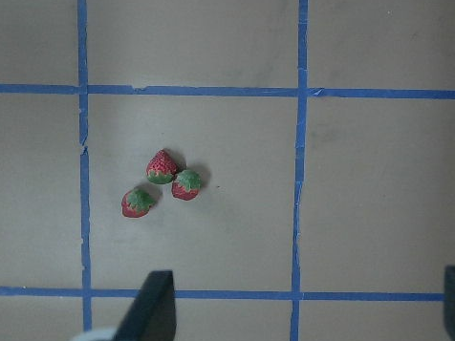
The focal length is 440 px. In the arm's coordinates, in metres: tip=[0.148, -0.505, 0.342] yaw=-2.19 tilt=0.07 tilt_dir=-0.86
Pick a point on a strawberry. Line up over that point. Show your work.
Strawberry: at (162, 169)
Going straight down, the gripper lands at: (281, 160)
Gap right in the image ≈ -0.129 m
Gap up in the image ≈ -0.003 m
Image right, in the arm's axes = (cos(yaw), sin(yaw)) = (cos(-2.19), sin(-2.19)) = (-0.580, -0.814)
Image up, in the arm's axes = (-sin(yaw), cos(yaw)) = (0.814, -0.580)
Move = gap right · image right + gap up · image up = -0.129 · (-0.580, -0.814) + (-0.003) · (0.814, -0.580) = (0.072, 0.107) m
Target = tip + move = (0.148, -0.505) + (0.072, 0.107) = (0.220, -0.398) m
Distance to move = √(0.072² + 0.107²) = 0.129 m
Lined up to begin with (within 0.02 m)? 0.129 ≥ 0.02, so no
